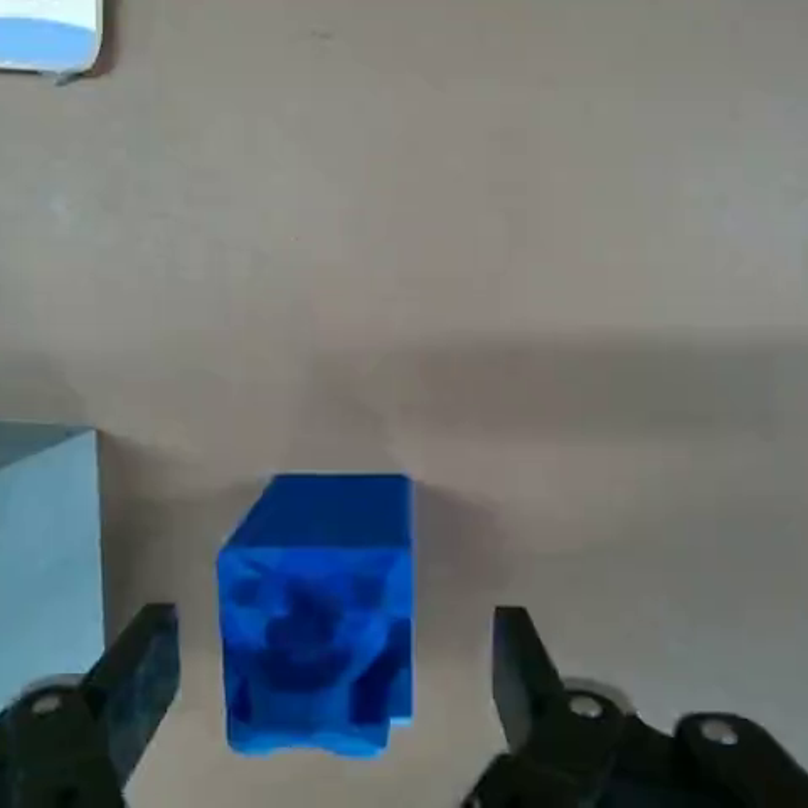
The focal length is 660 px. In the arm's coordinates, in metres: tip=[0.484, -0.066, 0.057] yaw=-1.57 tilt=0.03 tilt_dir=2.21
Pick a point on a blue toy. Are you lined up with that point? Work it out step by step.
Blue toy: at (315, 610)
Where the gripper would land: (338, 625)
Error right in the picture ≈ -0.004 m
Error up in the picture ≈ 0.009 m
Picture right, in the arm's axes = (cos(yaw), sin(yaw)) = (cos(-1.57), sin(-1.57)) = (0.001, -1.000)
Picture up, in the arm's axes = (-sin(yaw), cos(yaw)) = (1.000, 0.001)
Move = error right · picture right + error up · picture up = -0.004 · (0.001, -1.000) + 0.009 · (1.000, 0.001) = (0.009, 0.004) m
Target = tip + move = (0.484, -0.066) + (0.009, 0.004) = (0.493, -0.062) m
Length of the move = √(0.009² + 0.004²) = 0.010 m
Lined up (within 0.02 m)? 0.010 < 0.02, so yes
